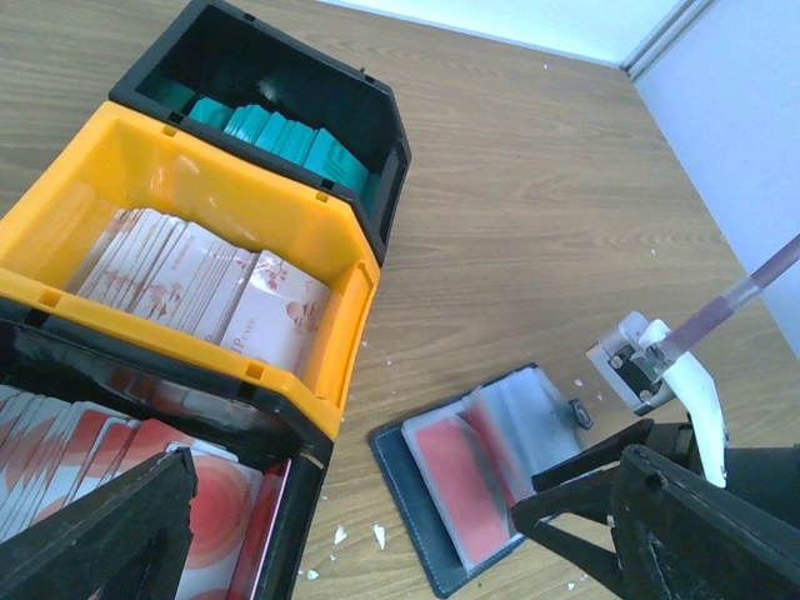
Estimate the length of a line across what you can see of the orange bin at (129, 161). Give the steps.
Physical size ≈ 18.1 cm
Opposite edges: (31, 187), (362, 330)
Apparent size = √((362 − 31)² + (330 − 187)²) = 361 px
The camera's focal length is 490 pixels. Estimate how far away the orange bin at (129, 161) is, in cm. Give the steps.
Depth = focal length × physical size ÷ apparent size = 490 × 18.1 ÷ 361 = 24.6 cm
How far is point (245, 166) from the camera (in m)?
0.269
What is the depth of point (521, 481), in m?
0.330
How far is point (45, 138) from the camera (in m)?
0.311
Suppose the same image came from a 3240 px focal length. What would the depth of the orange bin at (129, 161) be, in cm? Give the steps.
Depth = focal length × physical size ÷ apparent size = 3240 × 18.1 ÷ 361 = 162.4 cm
